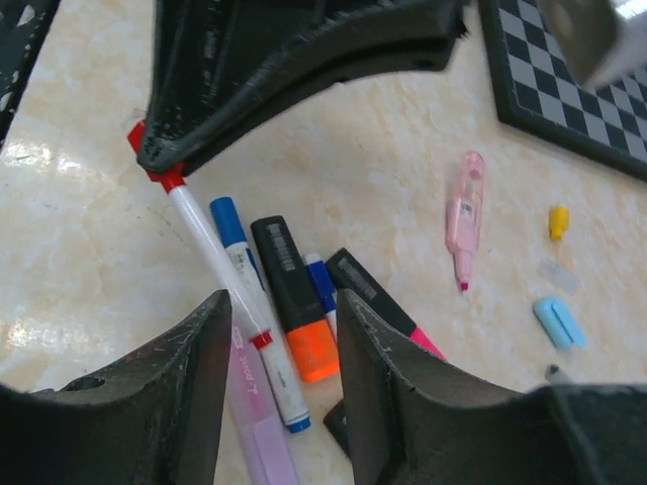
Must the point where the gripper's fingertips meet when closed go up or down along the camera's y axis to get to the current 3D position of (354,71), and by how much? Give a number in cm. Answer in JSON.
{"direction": "up", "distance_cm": 8.4}

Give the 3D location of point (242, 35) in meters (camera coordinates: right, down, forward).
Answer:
(-0.028, -0.072, 0.150)

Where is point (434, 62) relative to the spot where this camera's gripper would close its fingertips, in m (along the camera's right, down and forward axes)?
(0.053, -0.085, 0.009)

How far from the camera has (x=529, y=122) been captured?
456 mm

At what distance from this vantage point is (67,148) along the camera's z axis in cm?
24.6

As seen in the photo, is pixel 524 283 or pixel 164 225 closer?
pixel 164 225

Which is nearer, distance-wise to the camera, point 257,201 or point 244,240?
point 244,240

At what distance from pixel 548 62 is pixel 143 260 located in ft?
1.648

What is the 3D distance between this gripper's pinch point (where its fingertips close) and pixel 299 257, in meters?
0.132

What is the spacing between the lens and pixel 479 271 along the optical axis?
1.210 ft

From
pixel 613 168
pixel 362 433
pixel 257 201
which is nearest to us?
pixel 362 433

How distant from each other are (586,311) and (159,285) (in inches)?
14.90

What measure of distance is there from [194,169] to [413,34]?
9.7 centimetres

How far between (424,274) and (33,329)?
0.257 metres

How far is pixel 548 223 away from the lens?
1.437ft

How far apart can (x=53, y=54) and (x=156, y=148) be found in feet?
0.548

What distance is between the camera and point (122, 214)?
24.8cm

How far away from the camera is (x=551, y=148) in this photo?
0.491 m

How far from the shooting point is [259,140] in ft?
1.025

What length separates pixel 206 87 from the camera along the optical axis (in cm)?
15.7

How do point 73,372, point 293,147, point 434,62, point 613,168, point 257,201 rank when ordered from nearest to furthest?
point 434,62
point 73,372
point 257,201
point 293,147
point 613,168

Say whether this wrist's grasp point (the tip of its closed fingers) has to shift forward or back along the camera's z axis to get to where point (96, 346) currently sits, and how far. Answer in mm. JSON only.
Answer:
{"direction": "forward", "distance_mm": 69}

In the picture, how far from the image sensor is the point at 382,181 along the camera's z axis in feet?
1.164

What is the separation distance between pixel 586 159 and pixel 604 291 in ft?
0.545

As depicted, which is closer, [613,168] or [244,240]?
[244,240]

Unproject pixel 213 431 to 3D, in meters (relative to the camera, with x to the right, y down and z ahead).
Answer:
(-0.028, 0.047, 0.107)

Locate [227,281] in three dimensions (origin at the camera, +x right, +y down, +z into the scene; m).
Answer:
(-0.036, 0.014, 0.161)
